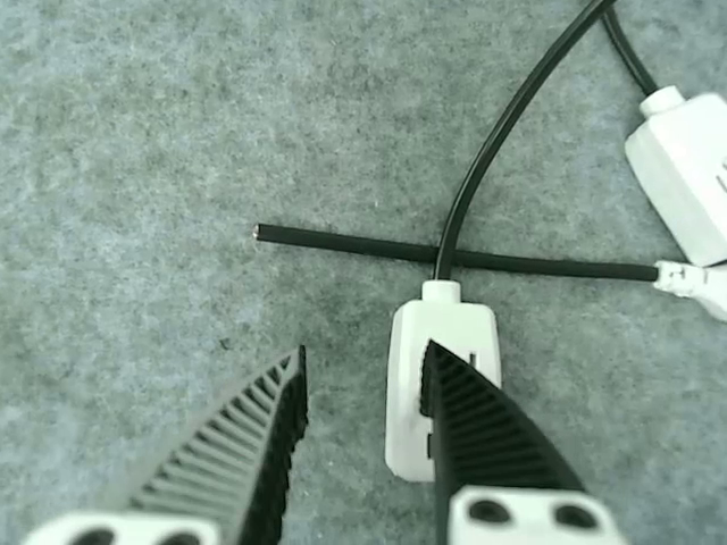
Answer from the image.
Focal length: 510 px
distance between the surface at (307, 229) and the surface at (358, 441) = 6.8cm
point-to-point distance the surface at (18, 484)–the surface at (356, 44) = 17.0cm
camera depth of the surface at (358, 441) = 15.7cm
the surface at (610, 183) camera depth = 17.5cm
the surface at (610, 183) → the surface at (320, 346) length = 11.2cm
the surface at (320, 346) depth (from camera) = 15.9cm
the surface at (307, 229) camera depth = 16.3cm
